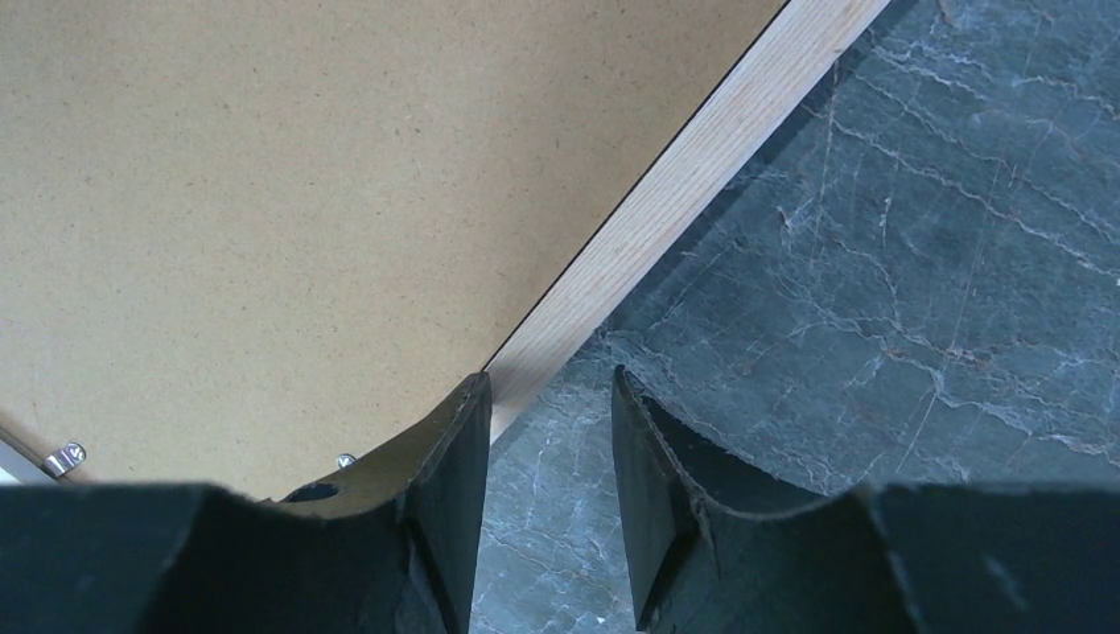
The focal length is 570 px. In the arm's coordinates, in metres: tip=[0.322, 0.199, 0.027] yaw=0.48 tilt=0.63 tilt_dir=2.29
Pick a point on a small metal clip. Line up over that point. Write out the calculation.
Small metal clip: pixel (60, 462)
Going straight down, the gripper lands at: (555, 373)
Offset right in the image ≈ -0.184 m
Offset up in the image ≈ -0.050 m
Image right, in the arm's axes = (cos(yaw), sin(yaw)) = (cos(0.48), sin(0.48)) = (0.887, 0.462)
Image up, in the arm's axes = (-sin(yaw), cos(yaw)) = (-0.462, 0.887)
Move = offset right × image right + offset up × image up = -0.184 × (0.887, 0.462) + (-0.050) × (-0.462, 0.887) = (-0.140, -0.129) m
New position = tip + move = (0.322, 0.199) + (-0.140, -0.129) = (0.182, 0.070) m
Distance to move = √((-0.140)² + (-0.129)²) = 0.190 m
Lined up before moving (within 0.02 m)? 0.190 ≥ 0.02, so no
